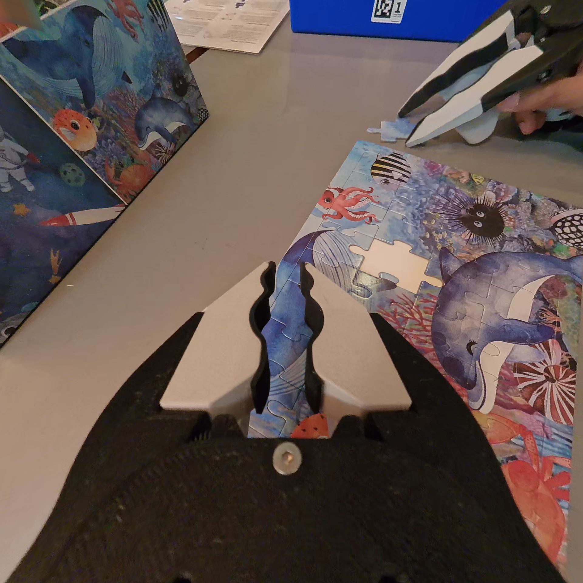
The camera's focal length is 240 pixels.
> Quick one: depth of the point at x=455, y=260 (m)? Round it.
Approx. 0.20 metres.
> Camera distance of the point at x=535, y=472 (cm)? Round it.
Approx. 14 centimetres.
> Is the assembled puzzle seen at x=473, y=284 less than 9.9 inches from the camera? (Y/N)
Y.
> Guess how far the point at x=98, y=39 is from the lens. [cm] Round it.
Approx. 18 centimetres.
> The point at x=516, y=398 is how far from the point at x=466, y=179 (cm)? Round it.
Approx. 20 centimetres.
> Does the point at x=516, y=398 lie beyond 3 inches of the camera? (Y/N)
Y.
